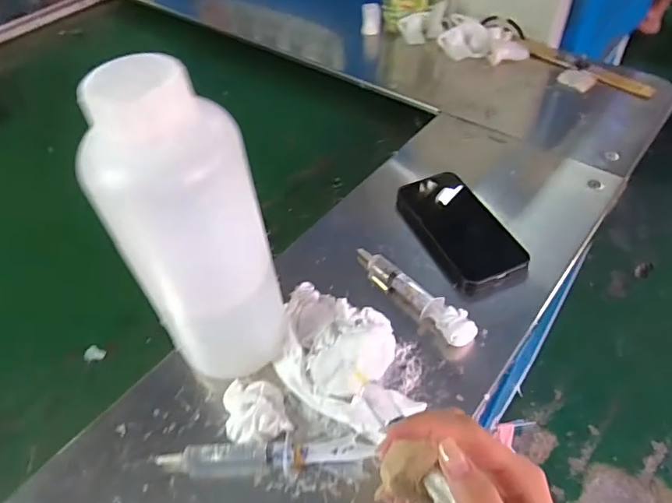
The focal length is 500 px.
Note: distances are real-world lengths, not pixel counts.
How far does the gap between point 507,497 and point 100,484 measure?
289 mm

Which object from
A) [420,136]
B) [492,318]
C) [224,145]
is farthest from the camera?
[420,136]

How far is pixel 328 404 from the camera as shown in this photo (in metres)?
0.378

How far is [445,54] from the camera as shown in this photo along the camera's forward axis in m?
0.725

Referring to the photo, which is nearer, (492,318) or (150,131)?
(150,131)

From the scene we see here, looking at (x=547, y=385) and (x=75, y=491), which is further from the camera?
(x=547, y=385)

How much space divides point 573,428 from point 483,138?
0.816 m

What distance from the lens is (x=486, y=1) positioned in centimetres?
75.9

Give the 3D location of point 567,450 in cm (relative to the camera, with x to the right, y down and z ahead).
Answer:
(50.3, 43.2, 107.9)

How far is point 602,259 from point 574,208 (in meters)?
0.883

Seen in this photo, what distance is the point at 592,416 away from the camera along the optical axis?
1126mm

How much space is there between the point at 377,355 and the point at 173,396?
173 mm

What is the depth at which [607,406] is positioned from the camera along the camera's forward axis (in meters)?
1.146

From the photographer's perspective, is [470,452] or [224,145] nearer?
[470,452]

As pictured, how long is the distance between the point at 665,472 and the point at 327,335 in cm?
102.2

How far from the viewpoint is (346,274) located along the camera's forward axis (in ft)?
1.593

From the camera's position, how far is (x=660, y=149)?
5.293 feet

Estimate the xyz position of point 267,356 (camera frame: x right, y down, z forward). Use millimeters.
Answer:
(-57, 86, 409)

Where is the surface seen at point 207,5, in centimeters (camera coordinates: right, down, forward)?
(-29.1, -55.9, 113.1)

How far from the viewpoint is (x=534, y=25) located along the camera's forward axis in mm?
735

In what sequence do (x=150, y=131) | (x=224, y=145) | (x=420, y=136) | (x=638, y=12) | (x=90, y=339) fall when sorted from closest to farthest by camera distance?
(x=150, y=131)
(x=224, y=145)
(x=90, y=339)
(x=420, y=136)
(x=638, y=12)

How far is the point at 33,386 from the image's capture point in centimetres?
46.0
